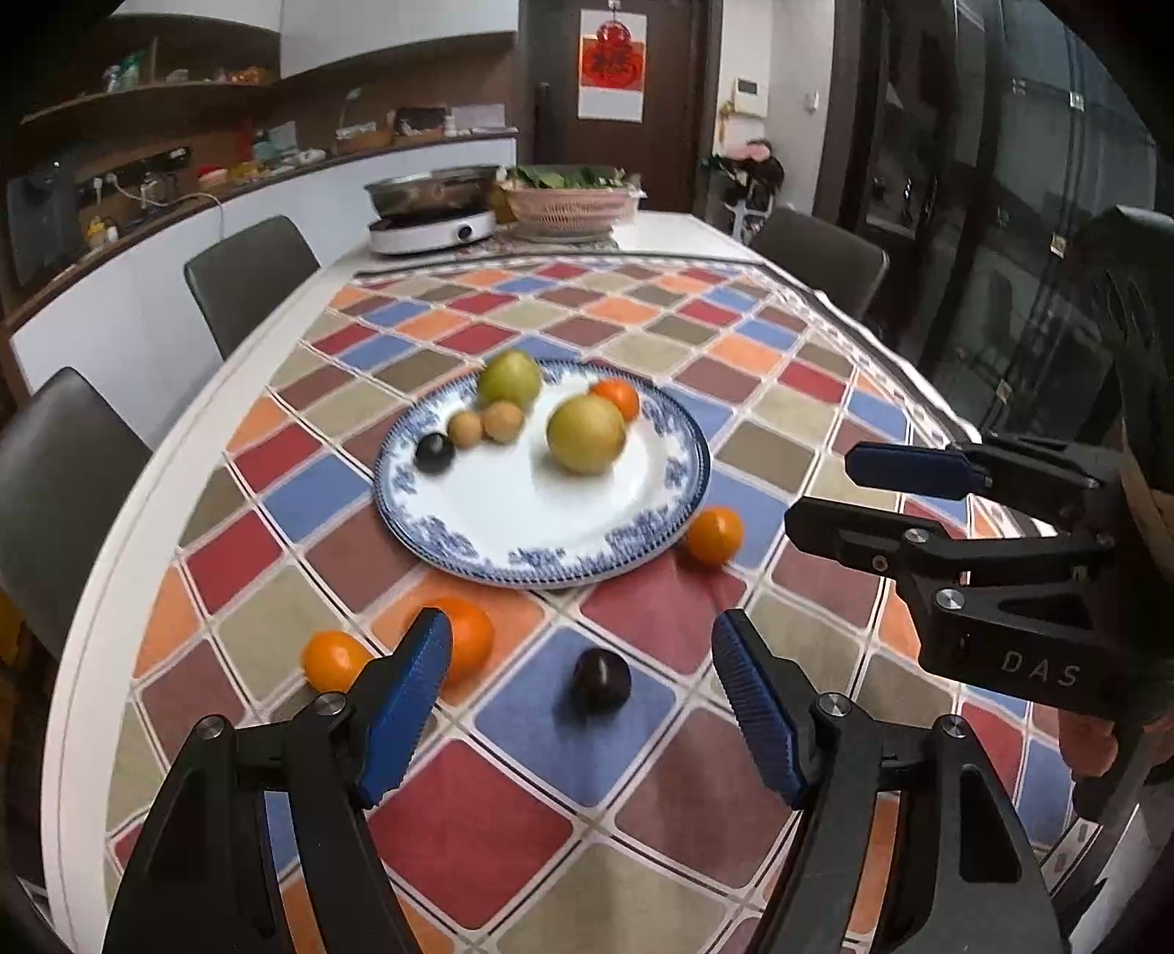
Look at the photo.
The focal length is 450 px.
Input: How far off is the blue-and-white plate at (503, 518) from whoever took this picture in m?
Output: around 0.262 metres
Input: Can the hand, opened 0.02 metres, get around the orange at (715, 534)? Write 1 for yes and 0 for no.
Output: 0
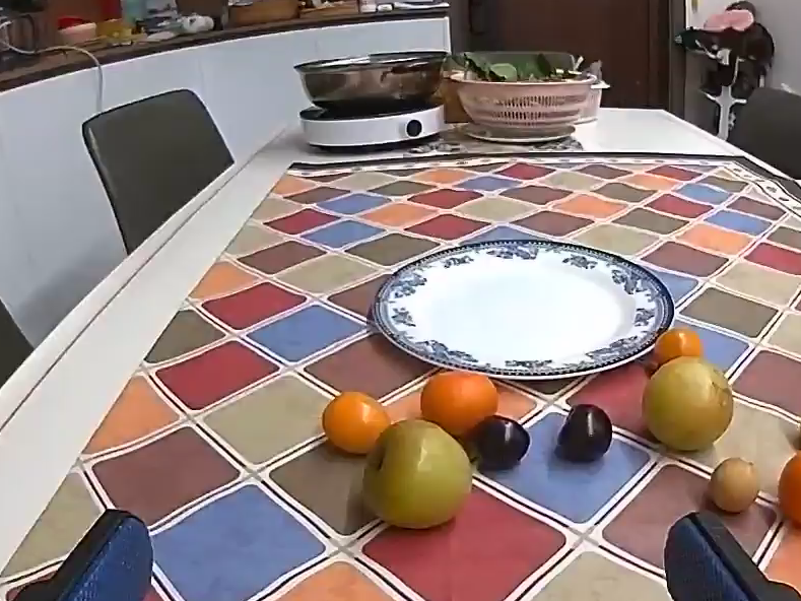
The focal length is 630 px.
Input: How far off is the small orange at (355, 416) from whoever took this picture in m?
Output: around 0.324 metres
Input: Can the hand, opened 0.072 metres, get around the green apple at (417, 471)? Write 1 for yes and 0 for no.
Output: 1
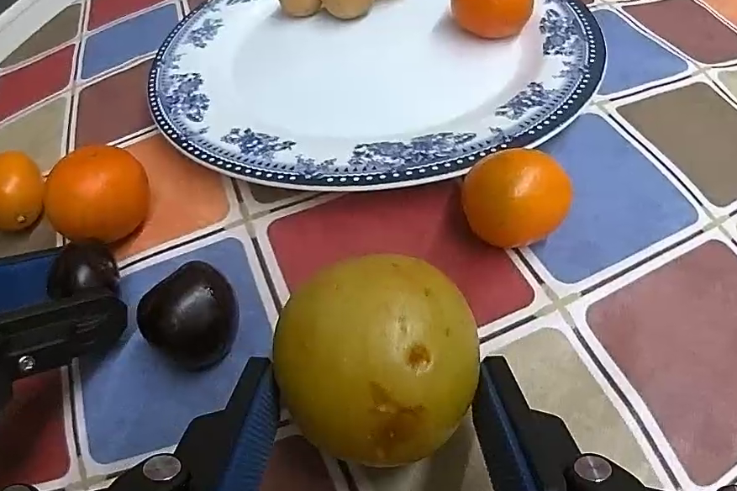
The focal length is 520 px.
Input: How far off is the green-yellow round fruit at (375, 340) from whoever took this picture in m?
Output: around 0.100 metres
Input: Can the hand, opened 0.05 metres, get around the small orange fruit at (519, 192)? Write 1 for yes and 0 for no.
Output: 1
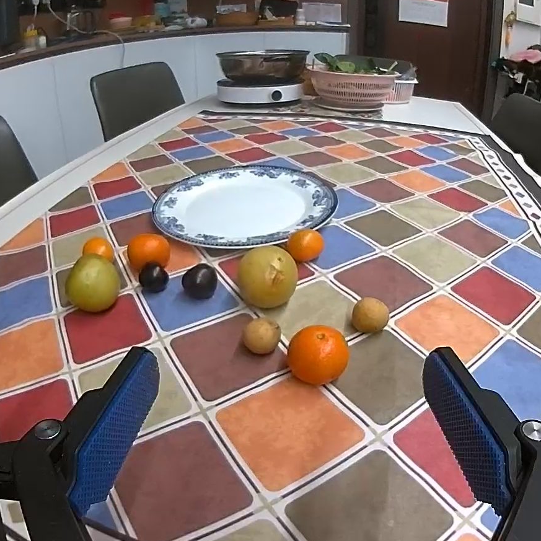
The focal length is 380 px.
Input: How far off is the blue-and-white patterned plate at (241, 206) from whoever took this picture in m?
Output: around 0.462 metres
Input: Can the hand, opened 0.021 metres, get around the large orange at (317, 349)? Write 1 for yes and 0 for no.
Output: 0
